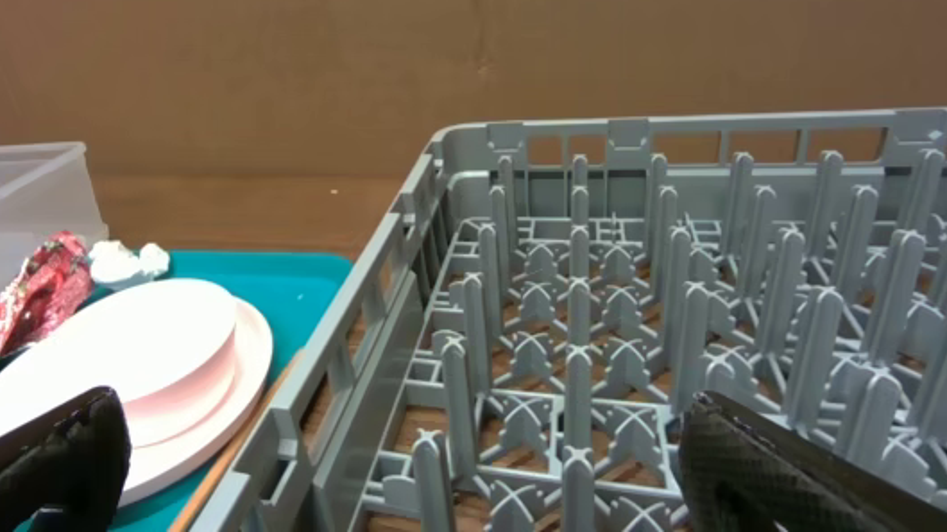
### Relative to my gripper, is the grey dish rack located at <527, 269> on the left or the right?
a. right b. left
a

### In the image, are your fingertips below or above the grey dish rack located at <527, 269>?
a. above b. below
b

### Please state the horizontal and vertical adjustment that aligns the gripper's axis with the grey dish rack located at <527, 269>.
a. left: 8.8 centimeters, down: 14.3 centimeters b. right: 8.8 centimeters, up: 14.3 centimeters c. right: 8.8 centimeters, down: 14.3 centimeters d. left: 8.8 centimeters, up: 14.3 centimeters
c

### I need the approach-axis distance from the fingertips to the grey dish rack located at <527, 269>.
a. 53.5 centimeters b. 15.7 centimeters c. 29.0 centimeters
c

